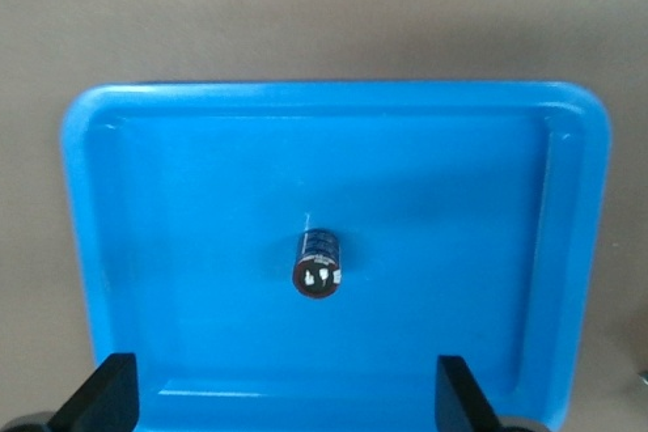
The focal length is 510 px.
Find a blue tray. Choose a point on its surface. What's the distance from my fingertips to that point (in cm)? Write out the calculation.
Where the fingertips would meet: at (286, 383), depth ≈ 16.4 cm
Blue tray: at (458, 191), depth ≈ 34.4 cm
Ahead = object depth − fingertip depth = 34.4 − 16.4 = 18.0 cm
Right of the fingertips ≈ 10.5 cm
Down from the fingertips ≈ -6.2 cm
Straight-line distance = √(ahead² + right² + down²) = √(18.0² + 10.5² + (-6.2)²) = 21.7 cm
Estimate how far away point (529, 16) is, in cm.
31.3
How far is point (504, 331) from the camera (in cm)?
37.2
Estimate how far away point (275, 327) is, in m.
0.376
